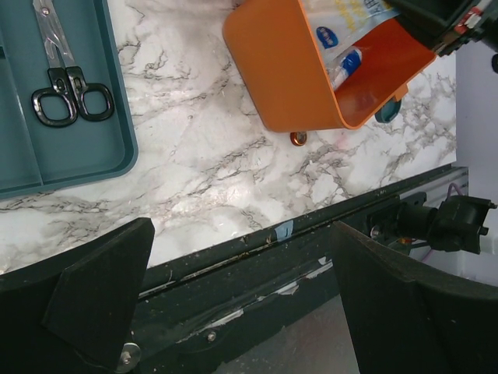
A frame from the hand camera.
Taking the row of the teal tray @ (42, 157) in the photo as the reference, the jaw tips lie below it.
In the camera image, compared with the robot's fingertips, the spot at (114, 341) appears lower.
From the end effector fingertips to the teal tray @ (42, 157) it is 8.1 inches.
